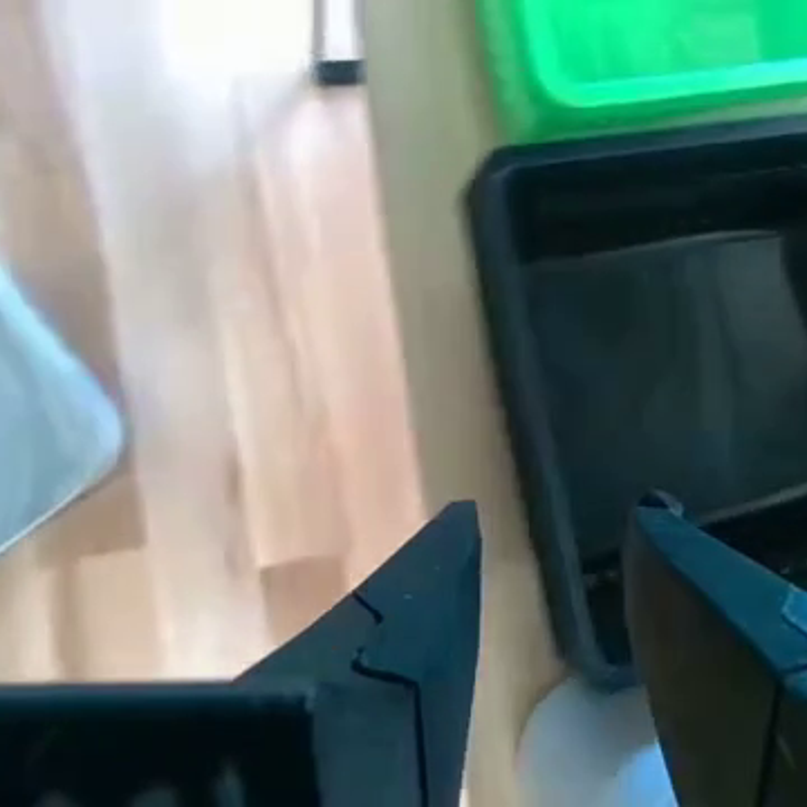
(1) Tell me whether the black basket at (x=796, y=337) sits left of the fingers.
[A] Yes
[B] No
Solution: [B] No
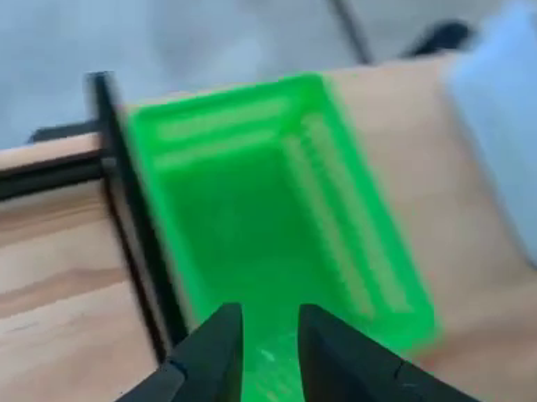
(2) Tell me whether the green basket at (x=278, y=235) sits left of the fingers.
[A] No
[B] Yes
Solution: [A] No
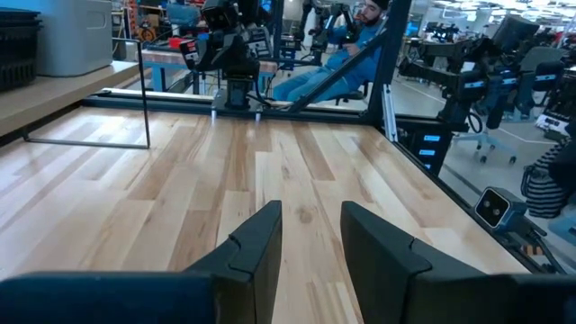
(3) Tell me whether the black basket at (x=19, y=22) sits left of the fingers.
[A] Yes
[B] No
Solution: [A] Yes
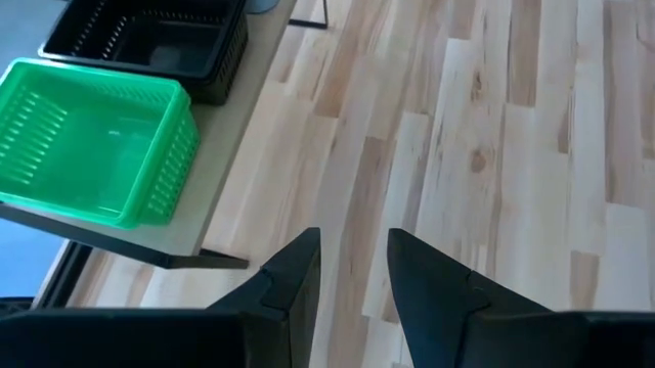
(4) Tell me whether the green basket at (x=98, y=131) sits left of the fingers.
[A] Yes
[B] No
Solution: [A] Yes
